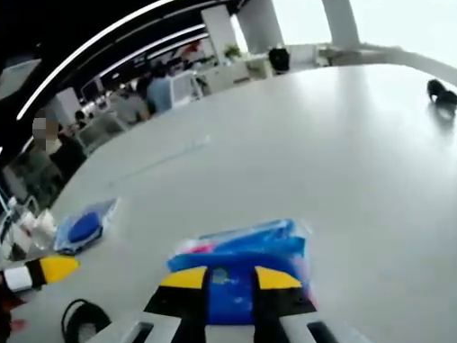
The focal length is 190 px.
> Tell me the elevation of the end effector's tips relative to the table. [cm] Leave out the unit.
6.3
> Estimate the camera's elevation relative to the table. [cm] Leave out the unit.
18.4
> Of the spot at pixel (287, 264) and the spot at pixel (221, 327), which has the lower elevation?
spot at pixel (221, 327)
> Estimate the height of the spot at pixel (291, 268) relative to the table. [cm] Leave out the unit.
2.0
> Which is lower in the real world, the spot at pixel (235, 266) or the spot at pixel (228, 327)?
spot at pixel (228, 327)
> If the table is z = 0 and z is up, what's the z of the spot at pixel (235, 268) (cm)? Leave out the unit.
2.3
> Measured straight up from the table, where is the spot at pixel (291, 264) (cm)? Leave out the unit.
2.3
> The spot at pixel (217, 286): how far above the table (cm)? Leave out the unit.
1.6
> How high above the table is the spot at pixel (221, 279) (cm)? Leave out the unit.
1.7
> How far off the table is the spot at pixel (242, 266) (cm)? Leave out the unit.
2.5
